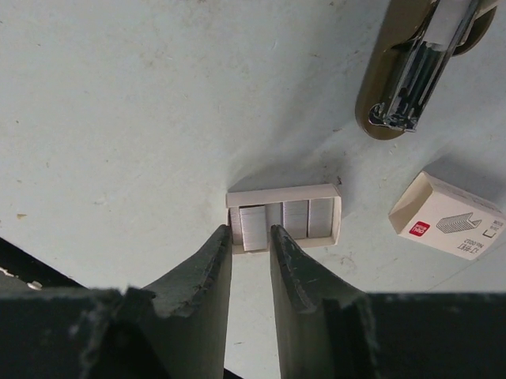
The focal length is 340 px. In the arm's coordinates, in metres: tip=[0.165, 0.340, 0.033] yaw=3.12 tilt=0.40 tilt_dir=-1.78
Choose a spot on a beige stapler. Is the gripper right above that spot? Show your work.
Beige stapler: pixel (433, 29)
Going straight down, the gripper lands at: (247, 213)
Gap right in the picture: about 0.069 m
Gap up in the picture: about 0.080 m
Picture right, in the arm's axes = (cos(yaw), sin(yaw)) = (cos(3.12), sin(3.12)) = (-1.000, 0.022)
Picture up, in the arm's axes = (-sin(yaw), cos(yaw)) = (-0.022, -1.000)
Move = gap right * picture right + gap up * picture up = 0.069 * (-1.000, 0.022) + 0.080 * (-0.022, -1.000) = (-0.071, -0.078) m
Goal = tip + move = (0.165, 0.340) + (-0.071, -0.078) = (0.094, 0.262) m
Distance to move = sqrt((-0.071)^2 + (-0.078)^2) = 0.105 m
Lined up (within 0.02 m)? 0.105 >= 0.02, so no
